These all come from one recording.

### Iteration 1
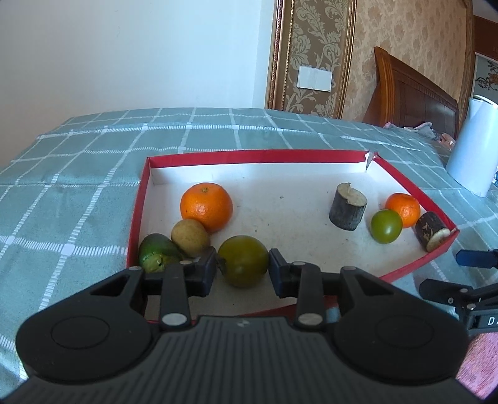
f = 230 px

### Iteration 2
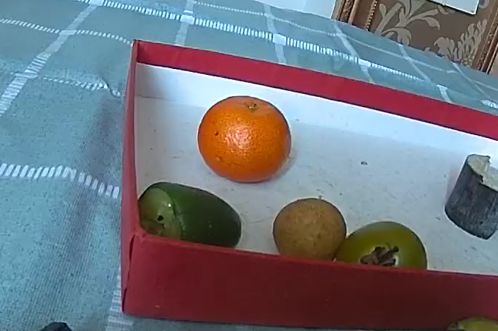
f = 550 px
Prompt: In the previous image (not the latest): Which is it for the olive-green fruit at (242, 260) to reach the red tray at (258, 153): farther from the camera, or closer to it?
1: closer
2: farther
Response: 2

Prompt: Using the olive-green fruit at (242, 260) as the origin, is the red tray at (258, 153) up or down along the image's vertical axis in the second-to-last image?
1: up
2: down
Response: 1

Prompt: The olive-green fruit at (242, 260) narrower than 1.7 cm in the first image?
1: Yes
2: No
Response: 2

